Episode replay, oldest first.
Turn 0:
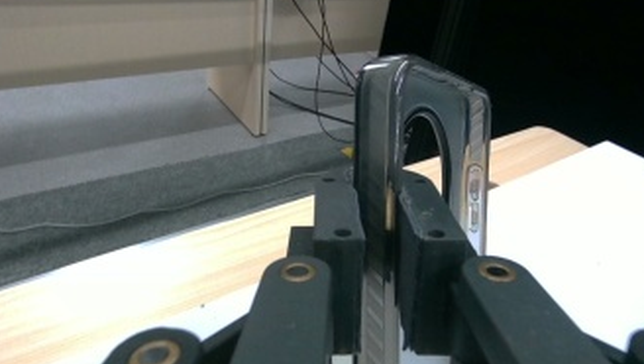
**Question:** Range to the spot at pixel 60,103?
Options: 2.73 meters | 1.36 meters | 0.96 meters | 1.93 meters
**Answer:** 1.93 meters

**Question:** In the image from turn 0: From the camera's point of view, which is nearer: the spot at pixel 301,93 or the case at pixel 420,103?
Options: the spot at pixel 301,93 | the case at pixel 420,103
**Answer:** the case at pixel 420,103

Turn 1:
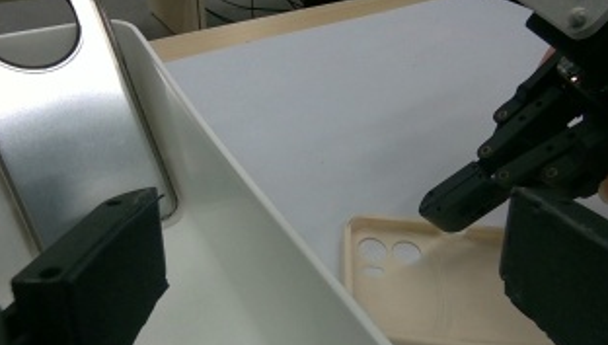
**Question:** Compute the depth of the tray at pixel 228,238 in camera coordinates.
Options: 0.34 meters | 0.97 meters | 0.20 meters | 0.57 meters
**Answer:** 0.20 meters

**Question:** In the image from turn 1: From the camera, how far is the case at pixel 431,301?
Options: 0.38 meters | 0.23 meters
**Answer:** 0.23 meters

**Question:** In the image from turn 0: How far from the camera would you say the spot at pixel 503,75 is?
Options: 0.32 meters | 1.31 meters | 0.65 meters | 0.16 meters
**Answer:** 1.31 meters

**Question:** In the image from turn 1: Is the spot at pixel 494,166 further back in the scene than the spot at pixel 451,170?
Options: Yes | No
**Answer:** No

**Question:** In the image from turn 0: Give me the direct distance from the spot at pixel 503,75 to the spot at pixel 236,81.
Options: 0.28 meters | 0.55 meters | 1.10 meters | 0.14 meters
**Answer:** 1.10 meters

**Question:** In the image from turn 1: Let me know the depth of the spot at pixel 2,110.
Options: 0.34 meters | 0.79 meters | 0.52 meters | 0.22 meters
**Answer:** 0.22 meters

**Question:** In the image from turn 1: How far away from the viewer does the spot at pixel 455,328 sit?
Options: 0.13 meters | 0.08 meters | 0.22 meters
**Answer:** 0.22 meters

